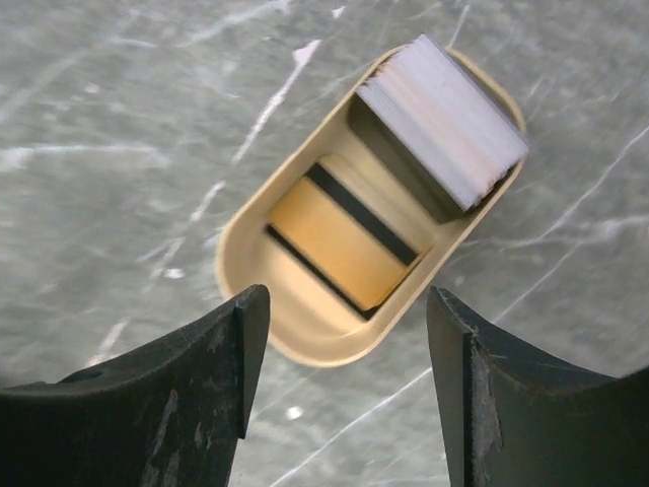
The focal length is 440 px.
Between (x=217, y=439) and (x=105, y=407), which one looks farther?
(x=217, y=439)

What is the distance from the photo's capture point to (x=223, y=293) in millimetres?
278

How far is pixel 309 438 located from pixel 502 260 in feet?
0.541

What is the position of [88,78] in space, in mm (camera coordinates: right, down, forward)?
(-148, -104, 291)

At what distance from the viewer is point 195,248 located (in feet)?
0.920

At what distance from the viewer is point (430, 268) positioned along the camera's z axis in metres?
0.251

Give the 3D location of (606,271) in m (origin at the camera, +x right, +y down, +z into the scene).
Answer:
(0.188, 0.019, 0.276)

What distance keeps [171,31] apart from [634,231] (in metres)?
0.334

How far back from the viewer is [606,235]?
27.8cm

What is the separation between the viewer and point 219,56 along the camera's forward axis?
0.955 ft

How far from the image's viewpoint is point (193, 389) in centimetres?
8.7

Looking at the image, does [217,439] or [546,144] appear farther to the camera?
[546,144]

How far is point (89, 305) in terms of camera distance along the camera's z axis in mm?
278

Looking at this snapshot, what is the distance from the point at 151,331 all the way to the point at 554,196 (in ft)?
0.890

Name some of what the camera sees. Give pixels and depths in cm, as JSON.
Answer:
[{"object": "tan oval tray", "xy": [250, 254], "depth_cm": 26.9}]

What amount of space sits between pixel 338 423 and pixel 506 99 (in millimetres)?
235

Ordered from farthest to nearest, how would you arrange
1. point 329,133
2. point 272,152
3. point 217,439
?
point 272,152 > point 329,133 > point 217,439

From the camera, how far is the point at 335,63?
0.951 ft
